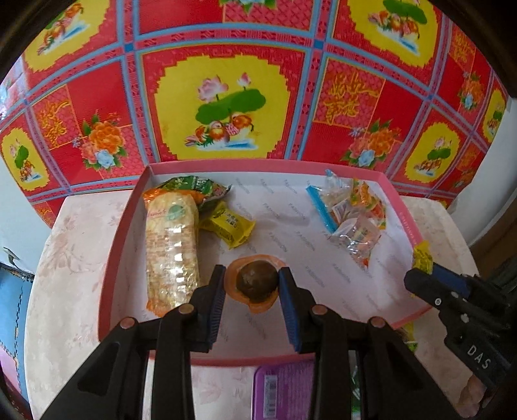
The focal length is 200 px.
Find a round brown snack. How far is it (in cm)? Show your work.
Location: (257, 279)
Edges: (244, 294), (272, 264)
Size in pixels = sqrt((272 - 244)**2 + (294 - 264)**2) = 41 px
Real size ~ 2.4 cm
Depth = focal length * real size / size in pixels = 200 * 2.4 / 41 = 11.7 cm
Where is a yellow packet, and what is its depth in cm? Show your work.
Location: (228, 225)
Edges: (211, 213), (247, 238)
Size in pixels = sqrt((247 - 211)**2 + (238 - 213)**2) = 44 px
Real size ~ 3.6 cm
Depth = focal length * real size / size in pixels = 200 * 3.6 / 44 = 16.4 cm
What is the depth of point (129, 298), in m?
0.13
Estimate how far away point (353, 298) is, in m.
0.14
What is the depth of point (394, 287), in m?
0.15
